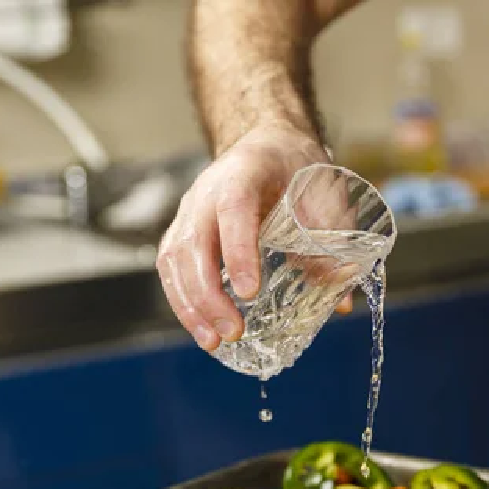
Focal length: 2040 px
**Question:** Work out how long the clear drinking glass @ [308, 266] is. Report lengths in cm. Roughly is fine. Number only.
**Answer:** 11

